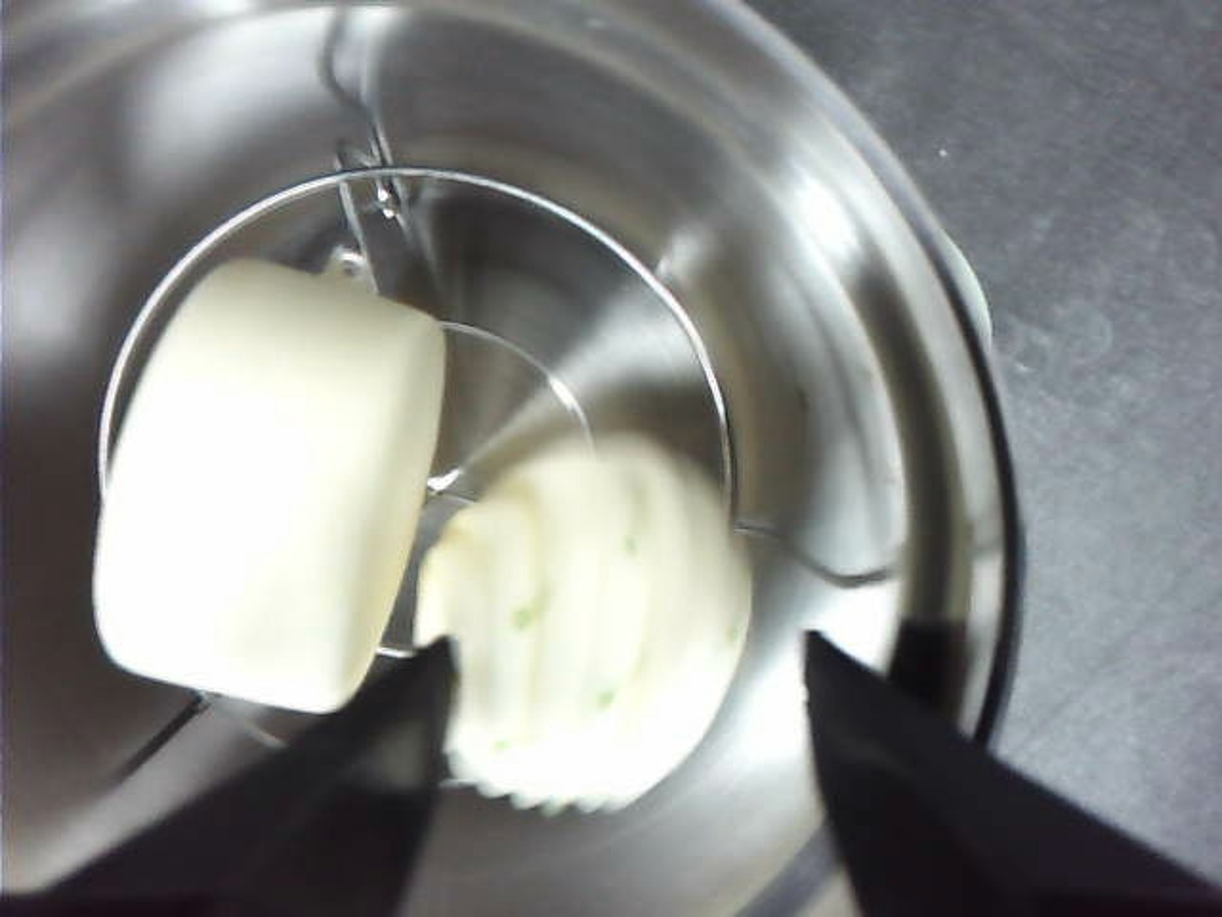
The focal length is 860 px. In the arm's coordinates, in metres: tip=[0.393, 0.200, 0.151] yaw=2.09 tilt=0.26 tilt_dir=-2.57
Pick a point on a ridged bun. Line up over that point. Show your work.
Ridged bun: at (594, 621)
Spot straight below the gripper: (633, 662)
Error right in the picture ≈ -0.006 m
Error up in the picture ≈ 0.006 m
Picture right, in the arm's axes = (cos(yaw), sin(yaw)) = (cos(2.09), sin(2.09)) = (-0.496, 0.868)
Picture up, in the arm's axes = (-sin(yaw), cos(yaw)) = (-0.868, -0.496)
Move = error right * picture right + error up * picture up = -0.006 * (-0.496, 0.868) + 0.006 * (-0.868, -0.496) = (-0.002, -0.008) m
Target = tip + move = (0.393, 0.200) + (-0.002, -0.008) = (0.391, 0.192) m
Length of the move = sqrt((-0.002)^2 + (-0.008)^2) = 0.008 m
Lined up before moving (within 0.02 m)? 0.008 < 0.02, so yes
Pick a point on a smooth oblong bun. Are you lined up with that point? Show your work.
Smooth oblong bun: at (256, 507)
Spot straight below the gripper: (633, 662)
Error right in the picture ≈ -0.049 m
Error up in the picture ≈ 0.023 m
Picture right, in the arm's axes = (cos(yaw), sin(yaw)) = (cos(2.09), sin(2.09)) = (-0.496, 0.868)
Picture up, in the arm's axes = (-sin(yaw), cos(yaw)) = (-0.868, -0.496)
Move = error right * picture right + error up * picture up = -0.049 * (-0.496, 0.868) + 0.023 * (-0.868, -0.496) = (0.004, -0.054) m
Target = tip + move = (0.393, 0.200) + (0.004, -0.054) = (0.397, 0.146) m
Length of the move = sqrt(0.004^2 + (-0.054)^2) = 0.054 m
Lined up (within 0.02 m)? 0.054 >= 0.02, so no
